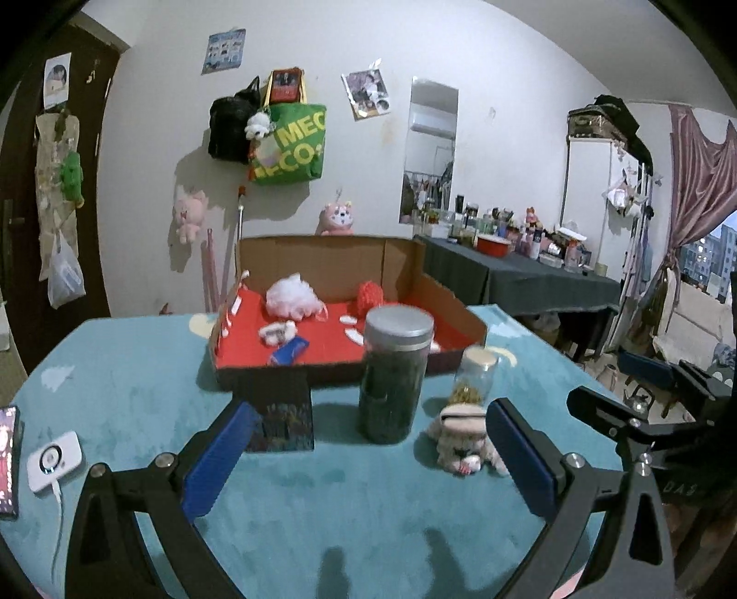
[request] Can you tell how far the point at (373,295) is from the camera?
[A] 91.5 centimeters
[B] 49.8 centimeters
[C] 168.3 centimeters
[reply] B
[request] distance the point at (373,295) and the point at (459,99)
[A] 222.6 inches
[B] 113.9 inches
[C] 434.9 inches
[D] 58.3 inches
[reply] D
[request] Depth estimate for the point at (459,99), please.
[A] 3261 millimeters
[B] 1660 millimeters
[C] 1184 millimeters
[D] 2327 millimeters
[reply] C
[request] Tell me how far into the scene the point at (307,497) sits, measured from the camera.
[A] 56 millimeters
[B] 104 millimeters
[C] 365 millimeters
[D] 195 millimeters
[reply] D
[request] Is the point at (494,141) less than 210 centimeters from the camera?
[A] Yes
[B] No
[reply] A
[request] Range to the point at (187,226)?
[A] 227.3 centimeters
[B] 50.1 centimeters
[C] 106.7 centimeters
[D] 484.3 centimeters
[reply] C
